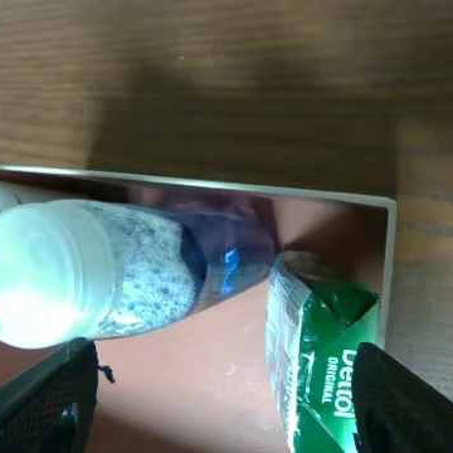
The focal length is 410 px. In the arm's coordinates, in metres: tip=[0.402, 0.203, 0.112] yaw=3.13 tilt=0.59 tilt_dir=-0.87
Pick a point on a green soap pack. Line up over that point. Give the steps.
Green soap pack: at (322, 307)
Spot straight below the gripper: (278, 326)
Gap right in the image ≈ 0.018 m
Gap up in the image ≈ 0.011 m
Image right, in the arm's axes = (cos(yaw), sin(yaw)) = (cos(3.13), sin(3.13)) = (-1.000, 0.012)
Image up, in the arm's axes = (-sin(yaw), cos(yaw)) = (-0.012, -1.000)
Move = gap right × image right + gap up × image up = 0.018 × (-1.000, 0.012) + 0.011 × (-0.012, -1.000) = (-0.018, -0.011) m
Goal = tip + move = (0.402, 0.203) + (-0.018, -0.011) = (0.384, 0.192) m
Length of the move = √((-0.018)² + (-0.011)²) = 0.021 m
Lined up before the move (within 0.02 m)? 0.021 ≥ 0.02, so no
